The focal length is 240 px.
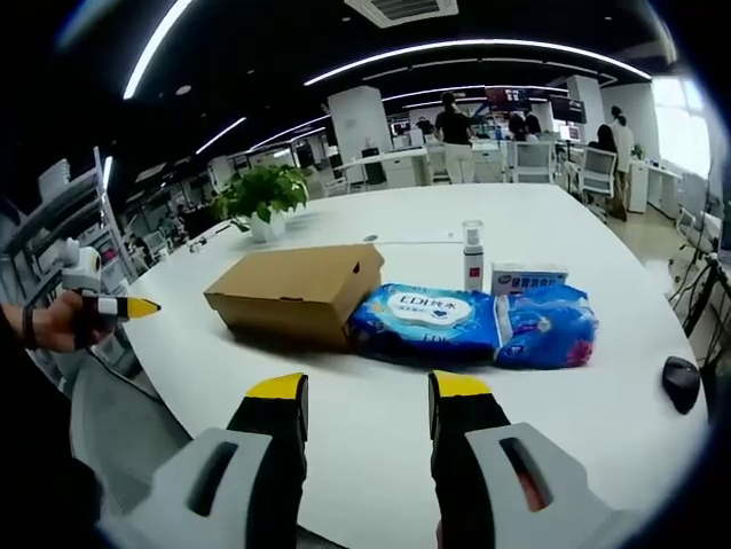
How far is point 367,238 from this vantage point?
649 millimetres

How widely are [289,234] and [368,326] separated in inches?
26.46

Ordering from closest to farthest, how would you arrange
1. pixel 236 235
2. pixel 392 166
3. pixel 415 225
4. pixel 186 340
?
pixel 186 340, pixel 415 225, pixel 236 235, pixel 392 166

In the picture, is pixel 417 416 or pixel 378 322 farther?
pixel 378 322

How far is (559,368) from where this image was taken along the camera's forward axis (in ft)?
0.658

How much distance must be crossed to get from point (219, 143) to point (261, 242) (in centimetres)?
580.1

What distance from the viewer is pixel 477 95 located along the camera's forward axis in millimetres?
3961

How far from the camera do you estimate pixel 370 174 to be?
4.165m

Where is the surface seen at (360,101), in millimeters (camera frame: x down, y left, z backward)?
(-4145, 130, -4712)

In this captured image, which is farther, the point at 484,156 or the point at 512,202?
the point at 484,156

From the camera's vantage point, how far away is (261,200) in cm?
74.9

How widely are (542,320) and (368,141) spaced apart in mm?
5953

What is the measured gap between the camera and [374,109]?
15.825 feet

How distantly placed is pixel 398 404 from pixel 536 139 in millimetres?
2578

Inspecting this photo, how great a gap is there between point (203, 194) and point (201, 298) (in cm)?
594.6

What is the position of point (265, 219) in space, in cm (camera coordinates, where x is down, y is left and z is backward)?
(-18.0, 33.0, -73.2)

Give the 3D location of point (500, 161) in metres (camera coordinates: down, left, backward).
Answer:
(-1.380, -1.645, -2.381)

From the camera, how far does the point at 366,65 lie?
347.8 centimetres

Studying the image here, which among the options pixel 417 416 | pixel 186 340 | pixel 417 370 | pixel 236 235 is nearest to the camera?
pixel 417 416

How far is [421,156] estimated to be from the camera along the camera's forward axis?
301.9 centimetres

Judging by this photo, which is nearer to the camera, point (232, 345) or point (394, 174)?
point (232, 345)

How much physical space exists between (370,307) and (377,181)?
4.310m

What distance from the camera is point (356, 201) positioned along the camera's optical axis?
1051mm
